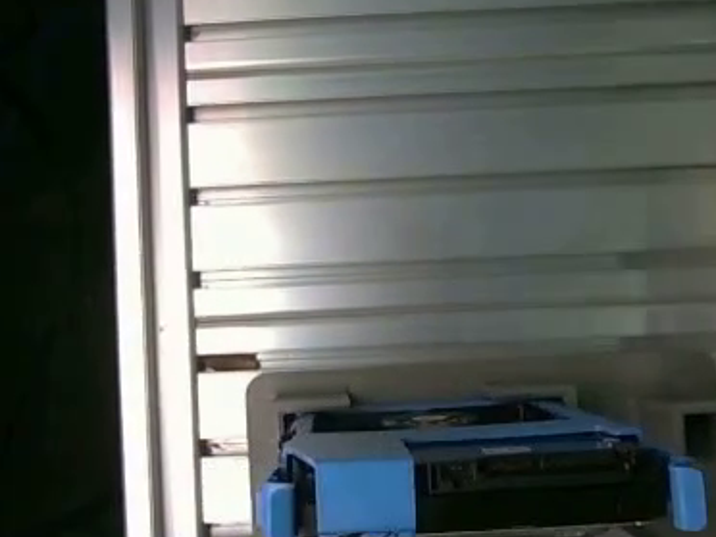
Any idea how far the ribbed table at pixel (503, 149) is from the surface at (91, 230)? Use centimetres. 95.0 cm.
Given 50 cm, is the surface at (247, 305) nearer the camera than that? Yes.
Is the disk at pixel (539, 485) more remote from the camera than the grey cradle at pixel (703, 428)? No.
Which one's nearer, the surface at (672, 322) or the surface at (91, 230)? The surface at (672, 322).
Estimate the distance that separates the grey cradle at pixel (703, 428) and the surface at (210, 193). Use centimetres. 24.6 cm.
From the camera's point of view, which is nearer: the surface at (210, 193) or the surface at (45, 322)? The surface at (210, 193).
Where along the depth axis is the surface at (424, 47), counting from the camera? Use centimetres. 37.0 cm.
Work out how far the surface at (124, 183) is from the surface at (424, 47). Use centimetres. 15.8 cm.
